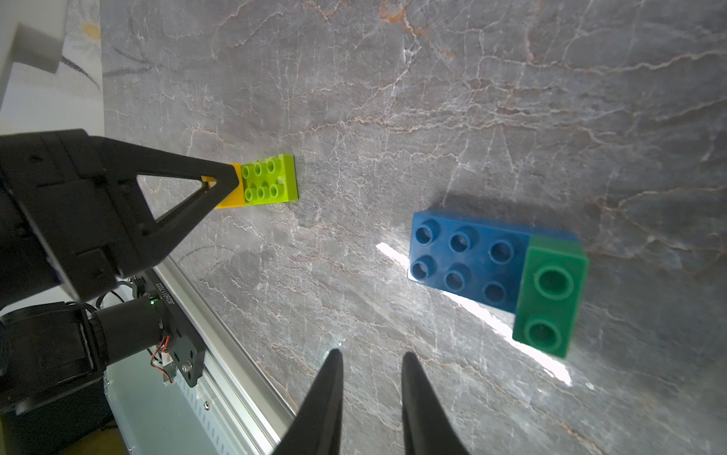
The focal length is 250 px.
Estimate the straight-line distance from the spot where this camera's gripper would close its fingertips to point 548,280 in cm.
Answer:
6.5

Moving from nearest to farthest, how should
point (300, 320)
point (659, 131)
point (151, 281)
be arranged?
point (659, 131) → point (300, 320) → point (151, 281)

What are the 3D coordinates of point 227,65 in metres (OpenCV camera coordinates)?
(-0.120, -0.121, 0.214)

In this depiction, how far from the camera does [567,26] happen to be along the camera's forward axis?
96 millimetres

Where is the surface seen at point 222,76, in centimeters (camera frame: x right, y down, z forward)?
(-12.8, -11.6, 22.0)

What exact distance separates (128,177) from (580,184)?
0.722 ft

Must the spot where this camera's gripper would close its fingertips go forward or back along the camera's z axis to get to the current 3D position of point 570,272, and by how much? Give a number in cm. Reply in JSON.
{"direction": "back", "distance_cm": 2.1}

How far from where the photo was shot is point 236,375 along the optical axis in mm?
276

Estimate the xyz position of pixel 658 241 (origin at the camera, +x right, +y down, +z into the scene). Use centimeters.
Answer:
(10.2, 0.7, 9.1)

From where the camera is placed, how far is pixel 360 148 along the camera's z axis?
15.3cm

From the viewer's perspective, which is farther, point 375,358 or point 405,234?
point 375,358

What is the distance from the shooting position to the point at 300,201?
18.7 centimetres

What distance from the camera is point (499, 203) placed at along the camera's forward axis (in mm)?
117

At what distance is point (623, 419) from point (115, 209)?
24.8 centimetres

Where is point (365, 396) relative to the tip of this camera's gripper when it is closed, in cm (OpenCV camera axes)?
(-0.4, 6.4, 8.3)

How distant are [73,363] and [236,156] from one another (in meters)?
0.262

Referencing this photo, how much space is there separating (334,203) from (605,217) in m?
0.134

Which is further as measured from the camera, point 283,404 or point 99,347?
point 99,347

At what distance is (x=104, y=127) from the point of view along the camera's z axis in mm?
419

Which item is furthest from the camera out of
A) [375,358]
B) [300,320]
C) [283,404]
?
[283,404]

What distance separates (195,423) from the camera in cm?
35.0

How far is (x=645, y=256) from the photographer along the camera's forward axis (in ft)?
0.305

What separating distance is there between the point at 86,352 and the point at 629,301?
440 millimetres

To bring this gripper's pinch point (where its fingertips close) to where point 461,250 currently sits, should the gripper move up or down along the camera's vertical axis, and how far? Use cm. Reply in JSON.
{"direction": "up", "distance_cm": 3.9}

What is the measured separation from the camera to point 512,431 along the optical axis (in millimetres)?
127

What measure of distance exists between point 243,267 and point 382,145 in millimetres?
179

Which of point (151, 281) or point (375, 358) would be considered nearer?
point (375, 358)
